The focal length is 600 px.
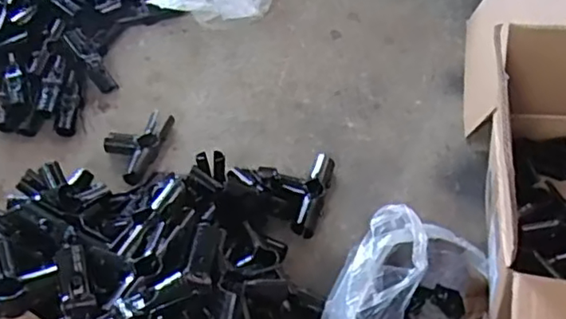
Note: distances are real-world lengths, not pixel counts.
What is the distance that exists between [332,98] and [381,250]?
37.8 cm

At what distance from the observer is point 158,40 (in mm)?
1142

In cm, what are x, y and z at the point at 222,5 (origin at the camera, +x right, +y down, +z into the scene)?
(-11.8, -30.1, 117.2)

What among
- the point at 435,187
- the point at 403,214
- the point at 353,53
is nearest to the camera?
the point at 403,214

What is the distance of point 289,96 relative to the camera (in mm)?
1036

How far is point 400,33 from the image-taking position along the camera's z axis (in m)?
1.166

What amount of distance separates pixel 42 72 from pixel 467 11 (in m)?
0.817

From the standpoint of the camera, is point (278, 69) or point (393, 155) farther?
point (278, 69)

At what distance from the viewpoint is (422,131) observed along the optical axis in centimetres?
96.9

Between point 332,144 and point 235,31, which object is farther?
point 235,31

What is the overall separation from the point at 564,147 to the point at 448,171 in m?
0.180

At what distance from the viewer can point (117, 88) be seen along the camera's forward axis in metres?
1.052

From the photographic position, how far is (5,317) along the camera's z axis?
63.6 centimetres

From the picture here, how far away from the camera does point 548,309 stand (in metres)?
0.577

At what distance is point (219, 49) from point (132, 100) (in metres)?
0.195

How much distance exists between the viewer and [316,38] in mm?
1148

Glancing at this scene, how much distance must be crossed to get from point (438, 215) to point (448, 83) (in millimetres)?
297

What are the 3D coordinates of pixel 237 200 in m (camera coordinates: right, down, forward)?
(-0.060, 0.054, 0.783)

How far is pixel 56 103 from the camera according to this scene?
38.48 inches

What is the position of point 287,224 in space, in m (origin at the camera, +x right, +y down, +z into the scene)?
(0.006, 0.095, 0.871)

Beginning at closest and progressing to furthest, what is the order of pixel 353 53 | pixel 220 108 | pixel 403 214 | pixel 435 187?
pixel 403 214, pixel 435 187, pixel 220 108, pixel 353 53

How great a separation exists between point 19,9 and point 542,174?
93.2cm

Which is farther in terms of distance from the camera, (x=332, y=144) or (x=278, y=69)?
(x=278, y=69)
